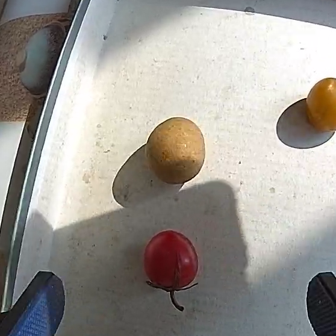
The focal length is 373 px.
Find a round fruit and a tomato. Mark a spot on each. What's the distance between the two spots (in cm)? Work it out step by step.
Round fruit: pixel (176, 151), depth ≈ 14.4 cm
Tomato: pixel (171, 258), depth ≈ 14.1 cm
Difference across the image ≈ 4.1 cm
Depth difference = 14.4 - 14.1 = 0.3 cm
Total distance = √(difference across the image² + depth difference²) = √(4.1² + 0.3²) = 4.1 cm
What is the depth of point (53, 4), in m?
0.191
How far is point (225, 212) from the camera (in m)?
0.161
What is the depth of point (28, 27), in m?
0.189
